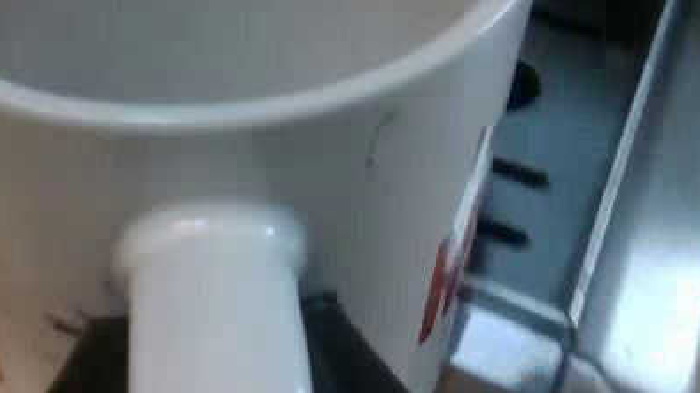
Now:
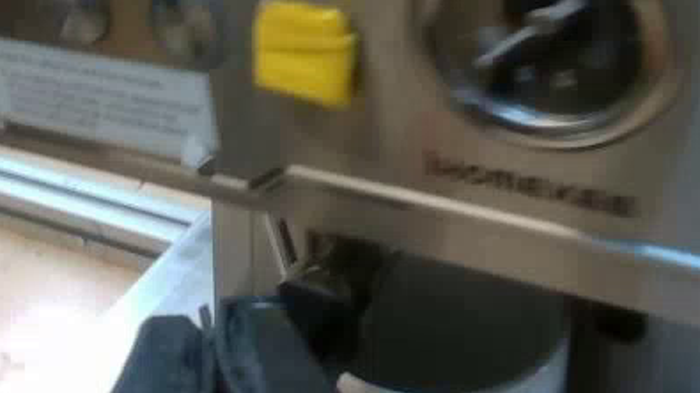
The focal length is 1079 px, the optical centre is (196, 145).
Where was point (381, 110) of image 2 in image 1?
out of view
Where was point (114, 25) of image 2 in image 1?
out of view
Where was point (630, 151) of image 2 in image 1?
out of view
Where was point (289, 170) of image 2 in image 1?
out of view
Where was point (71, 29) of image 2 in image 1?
out of view
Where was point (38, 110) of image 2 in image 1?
out of view
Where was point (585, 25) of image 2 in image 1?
out of view
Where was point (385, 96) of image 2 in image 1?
out of view
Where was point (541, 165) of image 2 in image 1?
out of view
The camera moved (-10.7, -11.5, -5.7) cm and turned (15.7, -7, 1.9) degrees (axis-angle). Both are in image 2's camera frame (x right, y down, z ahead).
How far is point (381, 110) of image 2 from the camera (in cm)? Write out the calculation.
Same point in image 1: out of view, so can't triangulate
Estimated depth ≈ 21.9 cm
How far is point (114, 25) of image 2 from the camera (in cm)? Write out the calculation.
Same point in image 1: out of view, so can't triangulate
Estimated depth ≈ 24.0 cm
